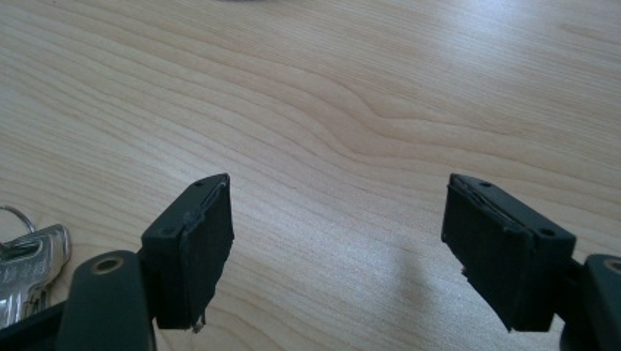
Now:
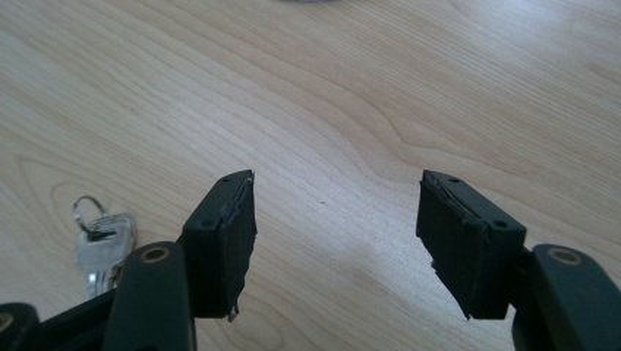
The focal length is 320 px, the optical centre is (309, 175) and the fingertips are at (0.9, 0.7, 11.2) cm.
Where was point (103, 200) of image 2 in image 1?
[32, 215]
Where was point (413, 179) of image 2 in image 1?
[395, 152]
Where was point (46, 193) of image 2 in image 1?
out of view
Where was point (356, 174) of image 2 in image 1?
[329, 154]
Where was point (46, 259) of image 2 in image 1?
out of view
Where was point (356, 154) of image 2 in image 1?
[327, 133]
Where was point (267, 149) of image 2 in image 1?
[226, 139]
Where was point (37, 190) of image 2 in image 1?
out of view
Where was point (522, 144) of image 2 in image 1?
[507, 103]
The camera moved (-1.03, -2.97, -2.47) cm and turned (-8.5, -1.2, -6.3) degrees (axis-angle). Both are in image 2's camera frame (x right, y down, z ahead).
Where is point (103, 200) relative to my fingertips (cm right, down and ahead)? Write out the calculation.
In image 1: (32, 215)
Lens distortion: small
With the camera's turn undone = (32, 215) rotated by (8.5, 1.2, 6.3) degrees = (44, 137)
Parallax in y = 137 - 200 = -63 px
Pixels from centre = 137 - 175 = -38 px
Depth = (focal length × move down - pixels from centre × move ahead) / parallax = (320 × (-2.97) - (-38) × (-2.47)) / (-63) = (-950.4 - 93.86) / (-63) = -1044.26 / (-63) = 16.6 cm
Right of the camera ≈ -10.9 cm
Down from the camera ≈ 1.3 cm
Offset = (right, down, depth) - fingertips = (-10.9, 1.3, 16.6) - (0.9, 0.7, 11.2) = (-11.8, 0.6, 5.4) cm
Would the fingertips close on that exact spot? no
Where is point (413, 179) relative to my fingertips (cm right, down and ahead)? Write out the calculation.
In image 1: (395, 152)
Lens distortion: small
With the camera's turn undone = (395, 152) rotated by (8.5, 1.2, 6.3) degrees = (409, 114)
Parallax in y = 114 - 179 = -65 px
Pixels from centre = 114 - 175 = -61 px
Depth = (focal length × move down - pixels from centre × move ahead) / parallax = (320 × (-2.97) - (-61) × (-2.47)) / (-65) = (-950.4 - 150.67) / (-65) = -1101.07 / (-65) = 16.9 cm
Right of the camera = (x - centre x) × depth / focal length = (413 - 309) × 16.9 / 320 = 5.5 cm
Down from the camera = (y - centre y) × depth / focal length = (179 - 175) × 16.9 / 320 = 0.2 cm
Offset = (right, down, depth) - fingertips = (5.5, 0.2, 16.9) - (0.9, 0.7, 11.2) = (4.6, -0.5, 5.7) cm
Would the fingertips close on that exact spot? no
